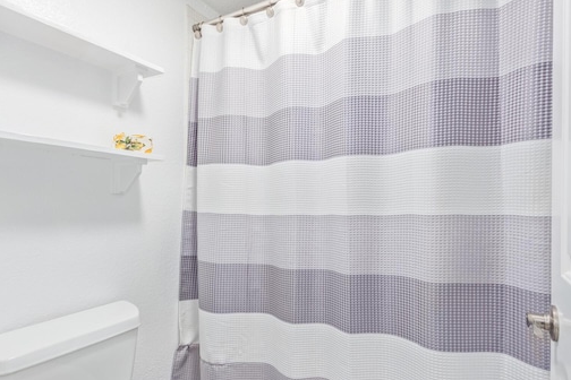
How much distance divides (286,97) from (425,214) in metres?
0.70

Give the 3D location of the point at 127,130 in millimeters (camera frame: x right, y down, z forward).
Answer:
(-601, -226, 1403)

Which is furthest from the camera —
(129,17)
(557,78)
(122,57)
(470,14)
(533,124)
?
(129,17)

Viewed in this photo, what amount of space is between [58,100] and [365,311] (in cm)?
122

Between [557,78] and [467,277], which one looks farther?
[467,277]

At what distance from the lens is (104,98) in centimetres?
133

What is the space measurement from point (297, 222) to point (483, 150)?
684mm

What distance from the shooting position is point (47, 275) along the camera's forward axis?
1122mm

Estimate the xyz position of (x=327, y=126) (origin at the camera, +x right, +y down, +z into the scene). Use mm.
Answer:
(161, -237, 1318)

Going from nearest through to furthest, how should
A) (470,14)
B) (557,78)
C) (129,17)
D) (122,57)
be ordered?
(557,78) → (470,14) → (122,57) → (129,17)

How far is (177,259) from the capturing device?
162cm

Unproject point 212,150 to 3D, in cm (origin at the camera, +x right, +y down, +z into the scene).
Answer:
(-31, -17, 157)

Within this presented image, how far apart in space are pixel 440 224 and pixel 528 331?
346mm

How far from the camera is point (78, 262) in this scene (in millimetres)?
1208

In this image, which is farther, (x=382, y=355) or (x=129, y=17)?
(x=129, y=17)

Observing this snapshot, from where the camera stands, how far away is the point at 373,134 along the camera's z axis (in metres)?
1.21

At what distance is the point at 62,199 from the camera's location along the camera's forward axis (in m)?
1.19

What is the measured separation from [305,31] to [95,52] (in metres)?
0.74

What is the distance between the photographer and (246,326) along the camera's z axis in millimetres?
1458

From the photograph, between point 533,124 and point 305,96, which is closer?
point 533,124

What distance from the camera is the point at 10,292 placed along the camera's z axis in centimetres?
104

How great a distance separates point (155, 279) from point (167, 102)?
76 centimetres

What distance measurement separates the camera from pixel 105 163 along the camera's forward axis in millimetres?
1332
